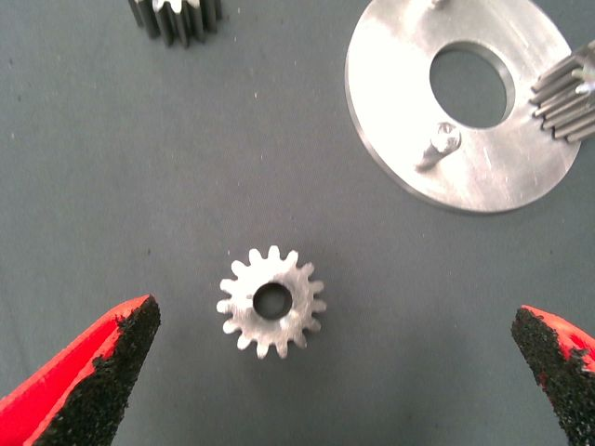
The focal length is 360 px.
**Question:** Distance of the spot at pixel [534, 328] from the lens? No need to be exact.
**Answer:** ~9 cm

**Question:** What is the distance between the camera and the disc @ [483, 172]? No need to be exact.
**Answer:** ~18 cm

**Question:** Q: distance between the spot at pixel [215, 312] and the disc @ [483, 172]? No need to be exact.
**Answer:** ~14 cm

